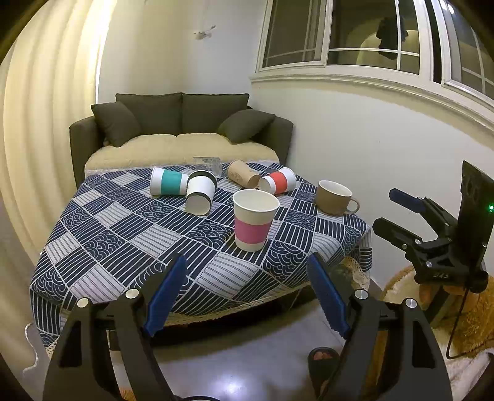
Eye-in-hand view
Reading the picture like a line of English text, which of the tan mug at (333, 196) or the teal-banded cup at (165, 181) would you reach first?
the teal-banded cup

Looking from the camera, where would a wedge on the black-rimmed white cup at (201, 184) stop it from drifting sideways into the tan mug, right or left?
right

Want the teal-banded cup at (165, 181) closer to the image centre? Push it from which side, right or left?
left

